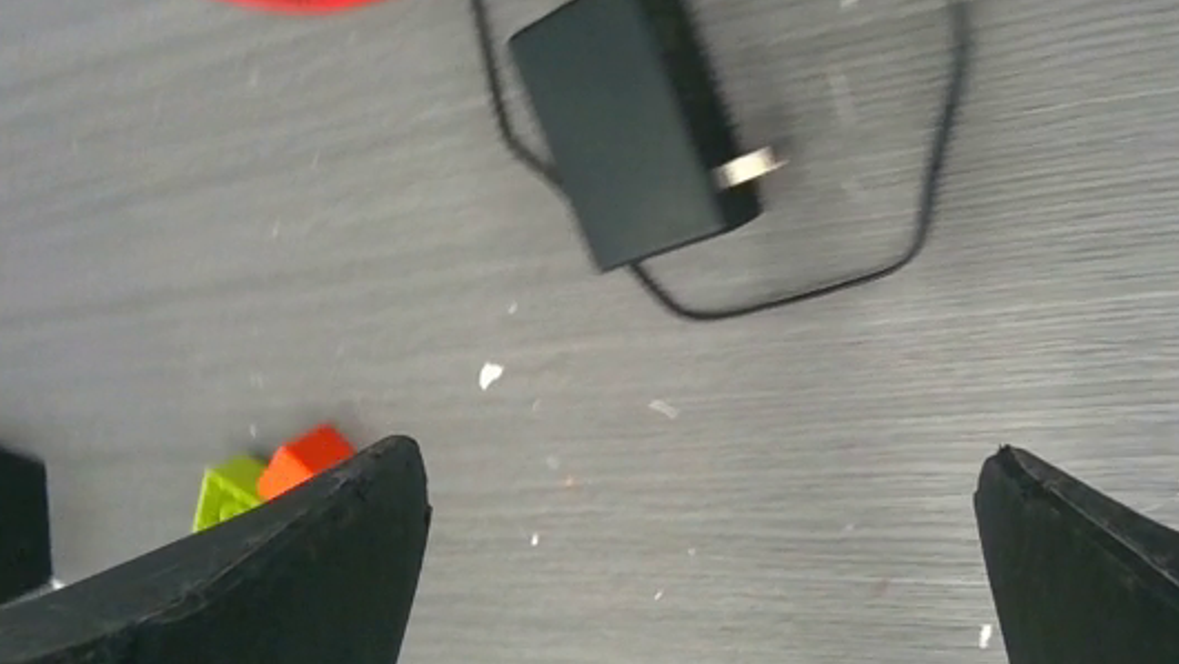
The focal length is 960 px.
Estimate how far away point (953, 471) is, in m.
0.289
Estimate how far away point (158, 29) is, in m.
0.337
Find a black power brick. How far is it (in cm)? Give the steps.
Location: (656, 167)
Edges: (554, 159), (713, 79)
Apparent size = √((713 - 554)² + (159 - 79)²) = 178 px
Physical size ≈ 5.0 cm
Distance = focal length × physical size / apparent size = 960 × 5.0 / 178 = 27.0 cm
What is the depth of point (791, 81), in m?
0.271
